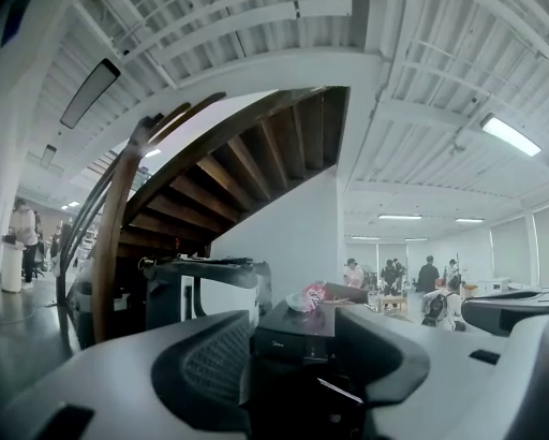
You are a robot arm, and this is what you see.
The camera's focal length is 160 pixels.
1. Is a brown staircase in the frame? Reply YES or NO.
YES
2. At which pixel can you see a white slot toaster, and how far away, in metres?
no white slot toaster in this image
